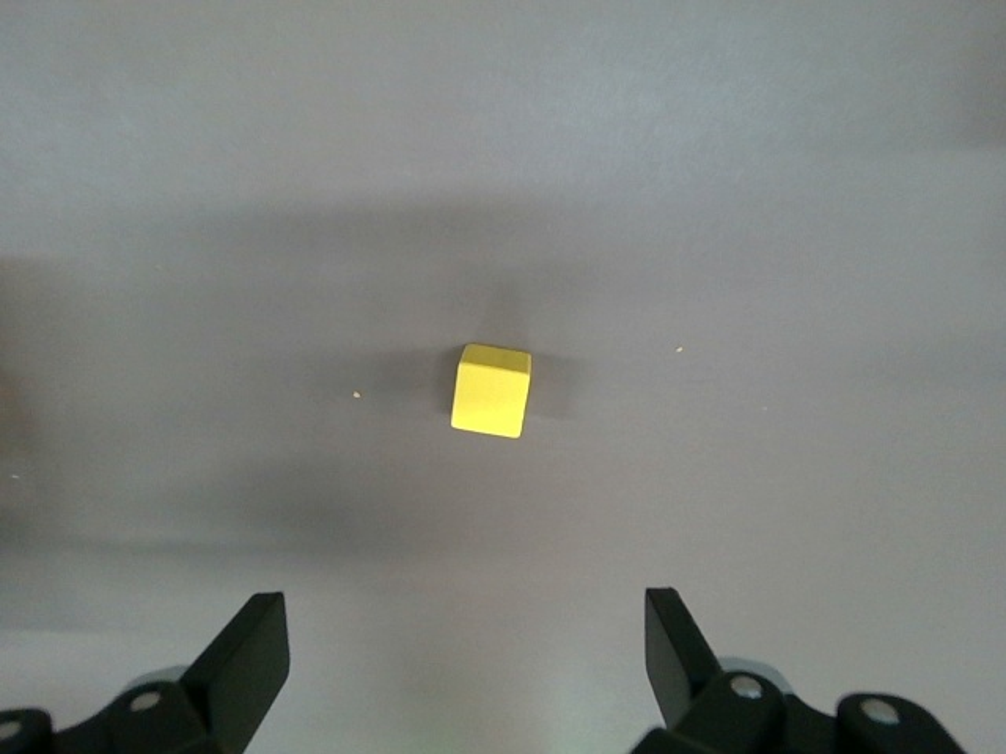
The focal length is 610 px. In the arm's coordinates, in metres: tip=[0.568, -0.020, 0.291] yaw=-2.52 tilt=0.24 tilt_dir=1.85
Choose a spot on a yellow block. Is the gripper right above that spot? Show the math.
Yellow block: at (494, 376)
Spot straight below the gripper: (520, 324)
Error right in the image ≈ -0.015 m
Error up in the image ≈ -0.023 m
Image right, in the arm's axes = (cos(yaw), sin(yaw)) = (cos(-2.52), sin(-2.52)) = (-0.813, -0.582)
Image up, in the arm's axes = (-sin(yaw), cos(yaw)) = (0.582, -0.813)
Move = error right × image right + error up × image up = -0.015 × (-0.813, -0.582) + (-0.023) × (0.582, -0.813) = (-0.001, 0.027) m
New position = tip + move = (0.568, -0.020) + (-0.001, 0.027) = (0.567, 0.007) m
Length of the move = √((-0.001)² + 0.027²) = 0.027 m
Lined up (within 0.02 m)? 0.027 ≥ 0.02, so no
